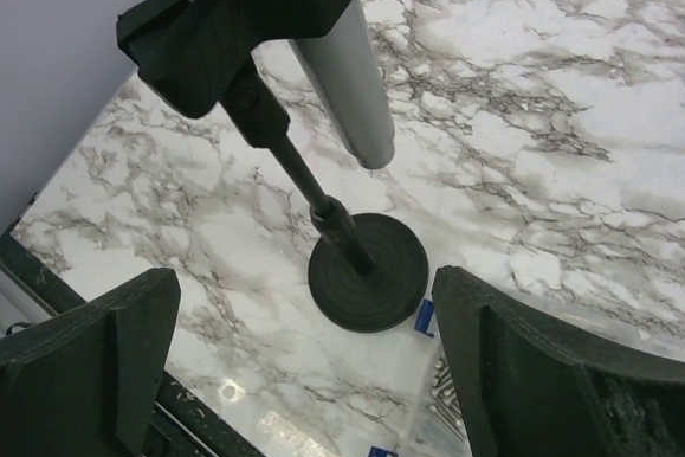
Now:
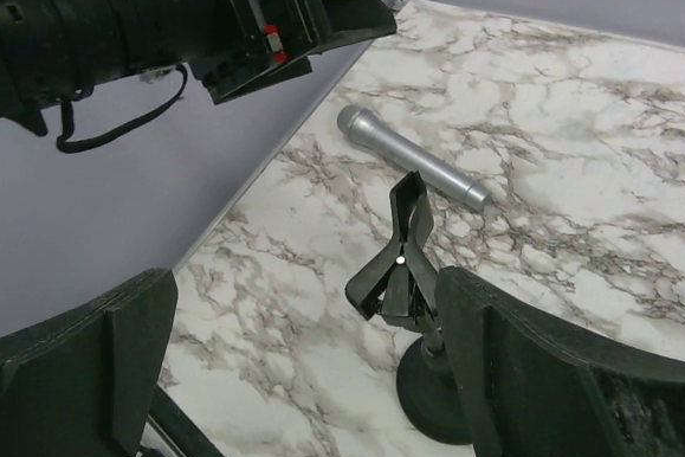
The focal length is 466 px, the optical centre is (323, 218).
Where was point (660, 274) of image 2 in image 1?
[557, 108]
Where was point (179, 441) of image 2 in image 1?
hidden
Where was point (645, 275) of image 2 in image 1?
[542, 110]
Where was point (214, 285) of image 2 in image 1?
[107, 167]
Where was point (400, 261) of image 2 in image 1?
moved
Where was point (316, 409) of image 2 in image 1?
[211, 275]
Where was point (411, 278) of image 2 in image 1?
moved
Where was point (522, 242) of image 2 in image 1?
[422, 89]
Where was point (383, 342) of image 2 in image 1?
[279, 203]
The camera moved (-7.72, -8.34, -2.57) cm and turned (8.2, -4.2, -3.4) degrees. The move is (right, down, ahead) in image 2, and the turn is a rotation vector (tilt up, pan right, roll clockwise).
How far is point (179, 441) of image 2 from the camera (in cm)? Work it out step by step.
In image 1: hidden, so can't triangulate
Depth by eye ≈ 52.5 cm
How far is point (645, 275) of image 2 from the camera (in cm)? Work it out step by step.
In image 1: (542, 110)
Lens distortion: small
Without the rotation = (542, 110) rotated by (-8.2, 4.2, 3.4) degrees = (584, 190)
Shift in y = 190 − 275 = -85 px
Pixels from centre = 190 − 218 = -28 px
Depth = (focal length × move down − pixels from centre × move ahead) ÷ shift = (466 × (-8.34) − (-28) × (-2.57)) ÷ (-85) = (-3886.44 − 71.96) ÷ (-85) = -3958.4 ÷ (-85) = 46.6 cm
